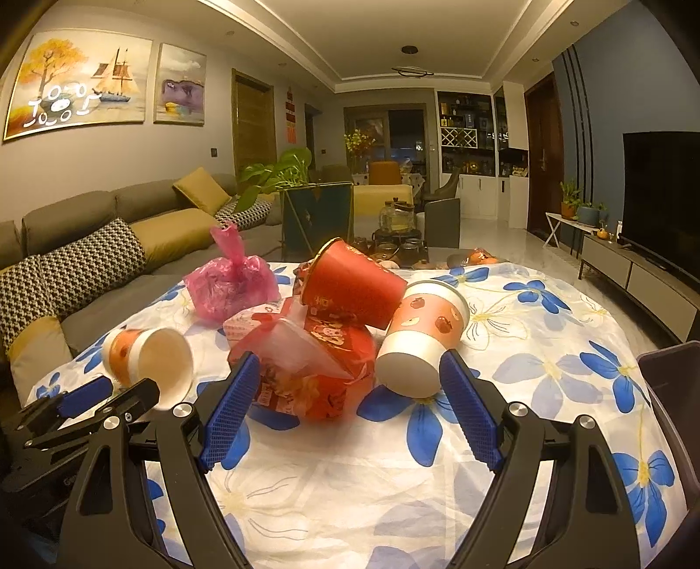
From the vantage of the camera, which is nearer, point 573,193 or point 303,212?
point 303,212

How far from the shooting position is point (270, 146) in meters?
3.059

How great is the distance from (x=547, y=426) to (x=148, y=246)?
1.543 meters

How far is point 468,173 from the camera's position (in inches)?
161.24

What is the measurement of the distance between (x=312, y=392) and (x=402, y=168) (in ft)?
10.937

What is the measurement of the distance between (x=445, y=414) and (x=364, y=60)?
4.460 metres

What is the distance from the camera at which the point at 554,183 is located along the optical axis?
2566 mm

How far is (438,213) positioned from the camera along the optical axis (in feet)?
6.137

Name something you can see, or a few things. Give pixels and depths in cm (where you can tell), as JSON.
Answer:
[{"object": "dark bin", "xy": [674, 394]}, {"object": "counter", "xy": [525, 394], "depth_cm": 15.9}, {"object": "pink tied bag", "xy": [232, 285], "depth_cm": 29.2}, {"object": "red cup", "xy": [355, 285], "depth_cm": 22.9}]

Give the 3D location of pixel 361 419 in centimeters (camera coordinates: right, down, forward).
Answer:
(0.8, 9.6, 18.1)

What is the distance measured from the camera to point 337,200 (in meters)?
0.572

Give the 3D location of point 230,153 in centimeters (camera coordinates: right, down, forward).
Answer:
(-120.9, -135.9, 230.5)

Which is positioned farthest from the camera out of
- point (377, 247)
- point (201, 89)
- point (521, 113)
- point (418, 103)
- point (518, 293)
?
point (418, 103)

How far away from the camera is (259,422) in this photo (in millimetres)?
180

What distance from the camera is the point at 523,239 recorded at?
2.888 meters

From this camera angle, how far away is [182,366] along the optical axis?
0.639 ft

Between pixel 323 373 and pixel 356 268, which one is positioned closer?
pixel 323 373

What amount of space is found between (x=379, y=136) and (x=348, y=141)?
4.655 feet
